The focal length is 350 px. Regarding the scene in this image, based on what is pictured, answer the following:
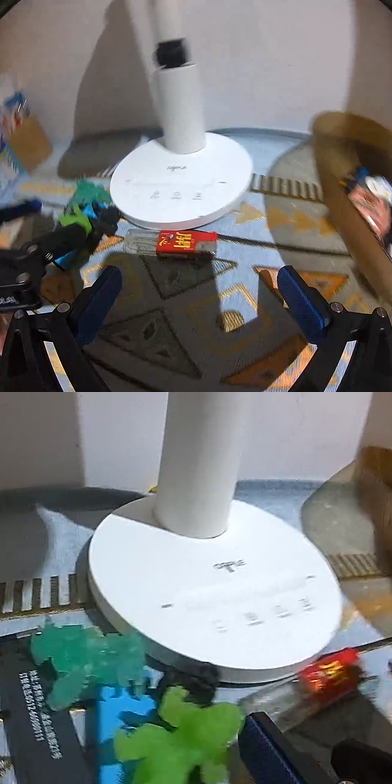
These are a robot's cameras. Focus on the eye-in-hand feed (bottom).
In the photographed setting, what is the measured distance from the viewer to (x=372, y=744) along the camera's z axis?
15.4 centimetres

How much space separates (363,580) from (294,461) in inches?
4.84

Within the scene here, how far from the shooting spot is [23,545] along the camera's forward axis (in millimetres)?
208

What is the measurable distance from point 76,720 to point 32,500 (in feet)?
0.59

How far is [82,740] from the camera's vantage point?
0.13m

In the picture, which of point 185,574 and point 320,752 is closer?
point 320,752

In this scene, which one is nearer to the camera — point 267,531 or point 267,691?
point 267,691

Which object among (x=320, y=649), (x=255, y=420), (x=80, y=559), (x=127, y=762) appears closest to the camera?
(x=127, y=762)

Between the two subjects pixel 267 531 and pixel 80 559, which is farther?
pixel 267 531

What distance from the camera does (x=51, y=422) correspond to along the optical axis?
210 millimetres

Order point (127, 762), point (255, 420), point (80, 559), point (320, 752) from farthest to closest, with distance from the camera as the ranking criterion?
point (255, 420)
point (80, 559)
point (320, 752)
point (127, 762)

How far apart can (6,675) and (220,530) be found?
0.15m

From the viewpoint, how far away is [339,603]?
0.660ft

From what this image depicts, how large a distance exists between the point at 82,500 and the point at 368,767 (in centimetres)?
24.8

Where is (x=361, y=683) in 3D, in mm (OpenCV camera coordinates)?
(100, 51, 182)

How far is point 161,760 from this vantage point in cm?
10.1

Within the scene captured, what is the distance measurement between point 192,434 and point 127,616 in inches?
4.01

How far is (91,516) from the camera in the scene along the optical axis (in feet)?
0.81

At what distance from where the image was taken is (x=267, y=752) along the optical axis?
0.09 metres

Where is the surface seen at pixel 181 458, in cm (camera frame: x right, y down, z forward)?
(-0.5, -7.2, 18.8)

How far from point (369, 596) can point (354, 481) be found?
15.3 cm

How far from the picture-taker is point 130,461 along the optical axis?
25.3 centimetres

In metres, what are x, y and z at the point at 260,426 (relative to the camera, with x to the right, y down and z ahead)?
(0.062, -0.133, 0.270)
